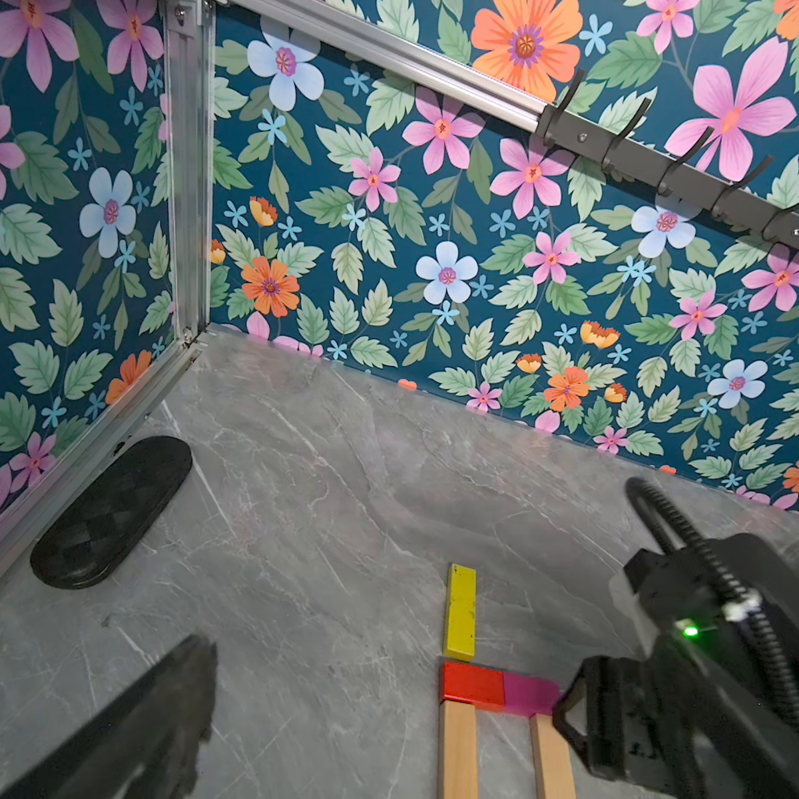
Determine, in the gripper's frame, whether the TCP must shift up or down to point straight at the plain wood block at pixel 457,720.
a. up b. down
b
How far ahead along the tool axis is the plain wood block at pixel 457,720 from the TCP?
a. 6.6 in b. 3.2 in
a
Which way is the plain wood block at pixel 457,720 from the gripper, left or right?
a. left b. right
b
